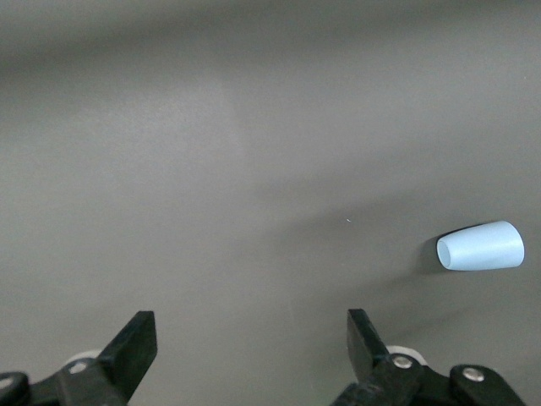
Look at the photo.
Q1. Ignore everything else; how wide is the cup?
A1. 7.0 cm

